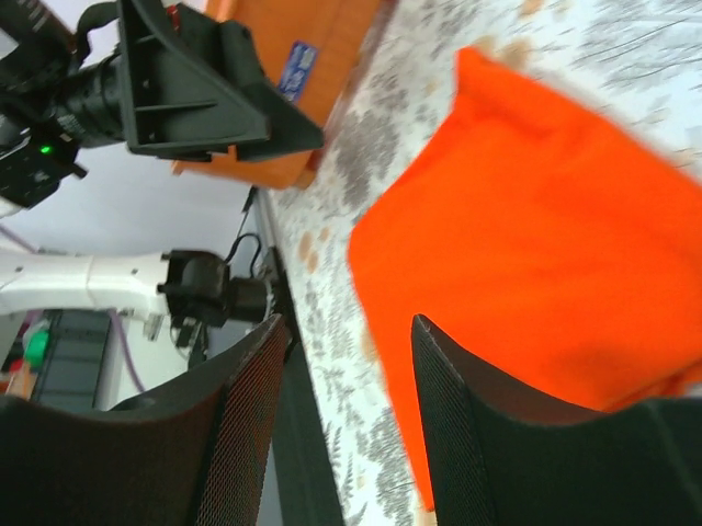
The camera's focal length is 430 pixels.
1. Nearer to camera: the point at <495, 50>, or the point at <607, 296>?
The point at <607, 296>.
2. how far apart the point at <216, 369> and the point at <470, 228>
0.212 m.
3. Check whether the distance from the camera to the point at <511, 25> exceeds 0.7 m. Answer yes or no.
No.
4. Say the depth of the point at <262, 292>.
0.582 m.
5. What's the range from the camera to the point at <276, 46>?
0.442 m.
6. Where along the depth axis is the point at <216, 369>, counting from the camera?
0.094 m.
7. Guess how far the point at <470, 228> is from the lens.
0.273 m.
